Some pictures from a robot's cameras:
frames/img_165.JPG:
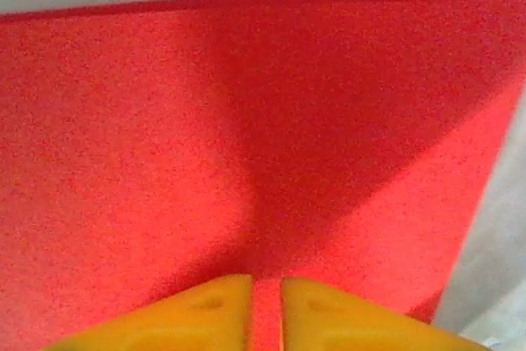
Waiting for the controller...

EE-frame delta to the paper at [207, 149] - left: 0.9 centimetres / up: 3.2 centimetres / back: 0.1 centimetres
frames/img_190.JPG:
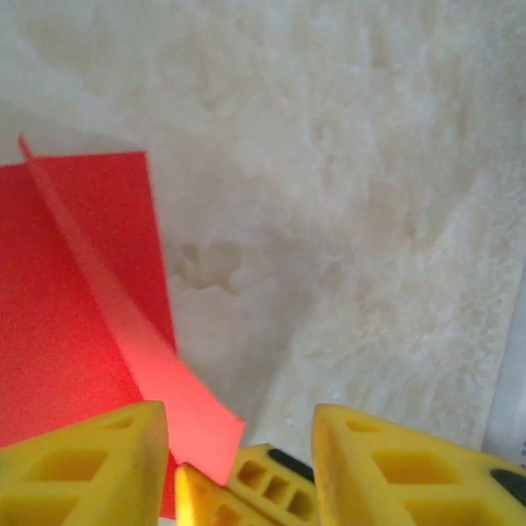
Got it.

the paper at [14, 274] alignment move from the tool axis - left: 8.1 centimetres / up: 0.2 centimetres
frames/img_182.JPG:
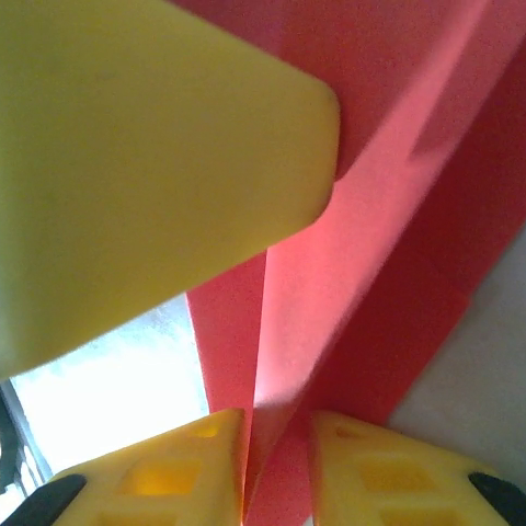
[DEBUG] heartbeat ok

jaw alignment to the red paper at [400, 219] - right: 1.7 centimetres / up: 5.1 centimetres
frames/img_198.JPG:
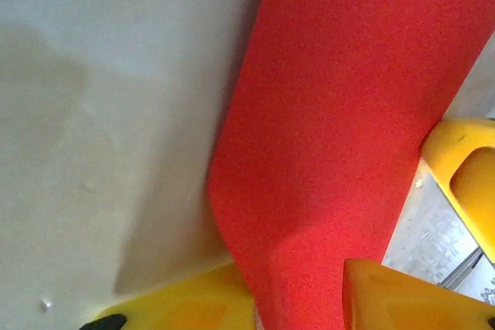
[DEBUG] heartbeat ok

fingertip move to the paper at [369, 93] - right: 1.5 centimetres / up: 4.1 centimetres / forward: 1.7 centimetres
